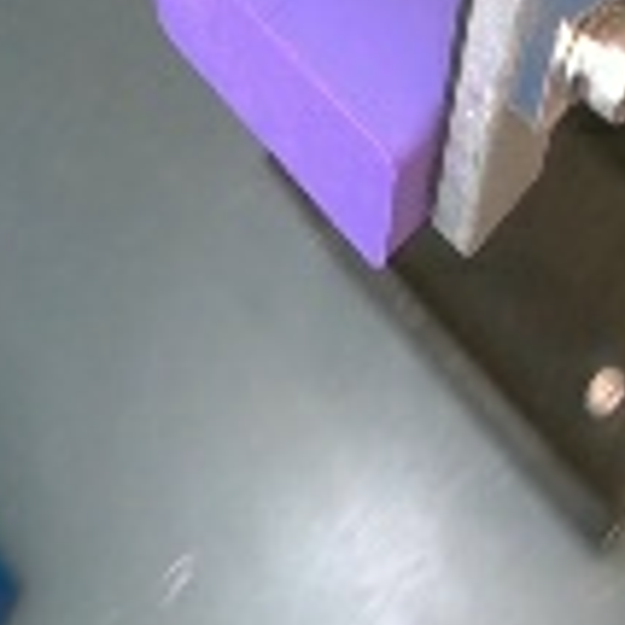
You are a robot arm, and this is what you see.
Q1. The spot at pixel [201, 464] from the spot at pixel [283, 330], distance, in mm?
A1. 47 mm

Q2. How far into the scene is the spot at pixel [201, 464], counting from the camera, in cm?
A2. 33.2 cm

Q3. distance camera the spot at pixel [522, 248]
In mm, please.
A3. 306 mm

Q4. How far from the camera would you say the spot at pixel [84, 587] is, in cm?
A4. 33.6 cm

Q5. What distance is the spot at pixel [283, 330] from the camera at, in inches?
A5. 13.0 in

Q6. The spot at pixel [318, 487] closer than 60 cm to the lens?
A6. yes

